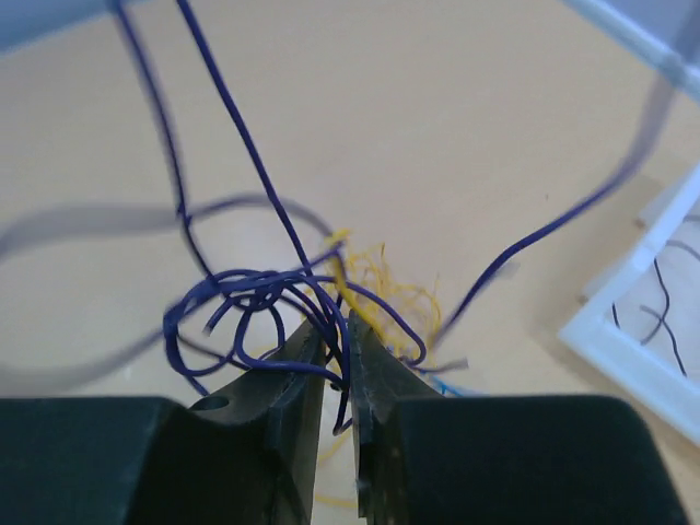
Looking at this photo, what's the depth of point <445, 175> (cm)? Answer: around 37.5 cm
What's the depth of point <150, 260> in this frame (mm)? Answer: around 336 mm
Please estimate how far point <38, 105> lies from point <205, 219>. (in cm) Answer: around 21.8 cm
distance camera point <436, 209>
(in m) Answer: around 0.360 m
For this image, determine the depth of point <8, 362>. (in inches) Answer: around 11.8 in
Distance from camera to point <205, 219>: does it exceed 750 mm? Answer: no
